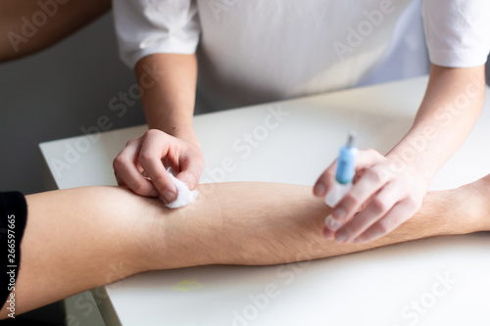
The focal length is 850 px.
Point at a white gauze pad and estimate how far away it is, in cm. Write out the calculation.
Location: (181, 193)
Endpoints: (170, 168), (184, 205)
Size in pixels = √((184 − 170)² + (205 − 168)²) = 40 px
Real size ≈ 3.4 cm
Distance from the camera = focal length × real size / size in pixels = 850 × 3.4 / 40 = 72.2 cm
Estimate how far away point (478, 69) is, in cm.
84.8
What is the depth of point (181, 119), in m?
0.84
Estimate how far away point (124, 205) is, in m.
0.73
